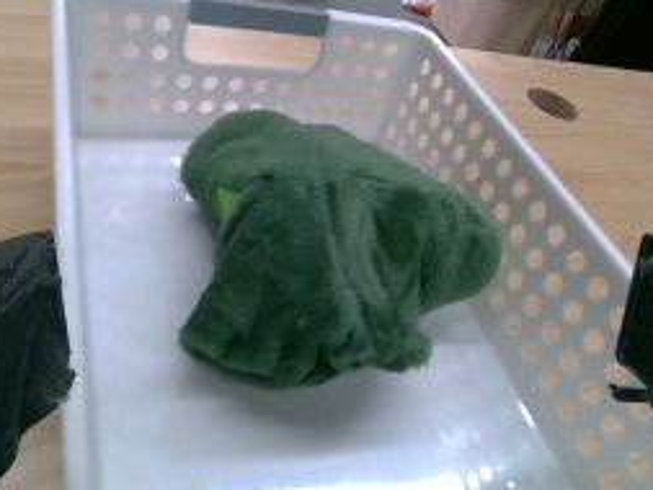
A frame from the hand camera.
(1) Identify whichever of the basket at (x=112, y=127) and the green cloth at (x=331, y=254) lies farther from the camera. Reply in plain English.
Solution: The basket lies farther out.
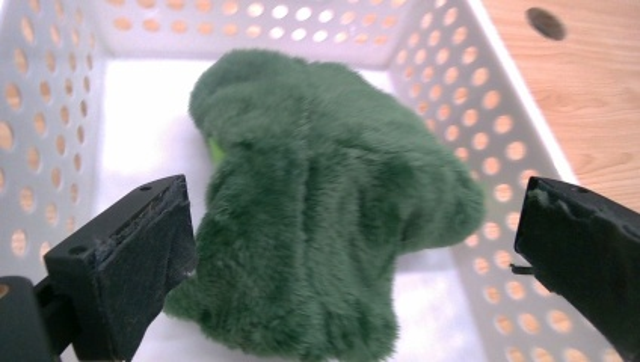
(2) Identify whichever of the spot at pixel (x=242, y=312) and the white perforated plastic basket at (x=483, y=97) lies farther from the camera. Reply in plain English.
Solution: The white perforated plastic basket at (x=483, y=97) lies farther out.
